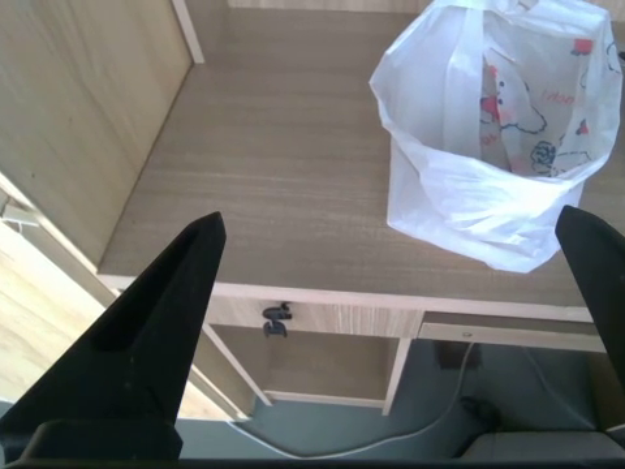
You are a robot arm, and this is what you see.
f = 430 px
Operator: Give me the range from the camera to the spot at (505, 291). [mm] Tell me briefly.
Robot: Estimated at 370mm.
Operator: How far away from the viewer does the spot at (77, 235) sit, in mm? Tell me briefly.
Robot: Maybe 391mm.
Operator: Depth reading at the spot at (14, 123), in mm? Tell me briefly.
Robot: Looks like 320mm.
